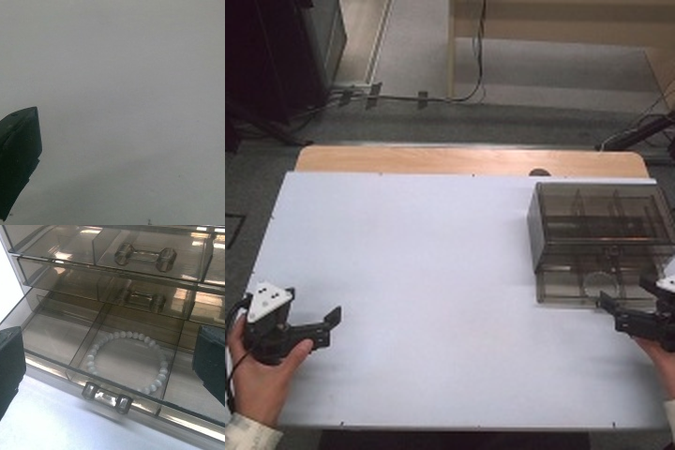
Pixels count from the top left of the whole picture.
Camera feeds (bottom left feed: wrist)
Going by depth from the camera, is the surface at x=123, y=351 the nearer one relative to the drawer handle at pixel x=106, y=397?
Nope
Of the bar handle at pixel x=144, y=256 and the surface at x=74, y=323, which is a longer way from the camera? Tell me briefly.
The more distant is the surface at x=74, y=323.
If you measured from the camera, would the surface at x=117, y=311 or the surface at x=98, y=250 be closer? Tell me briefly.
The surface at x=98, y=250 is in front.
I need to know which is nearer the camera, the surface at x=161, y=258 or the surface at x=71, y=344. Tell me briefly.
Closer: the surface at x=161, y=258
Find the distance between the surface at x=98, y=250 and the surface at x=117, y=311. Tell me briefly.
Around 8.5 centimeters, point to point.
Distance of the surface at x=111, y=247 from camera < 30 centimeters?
Yep
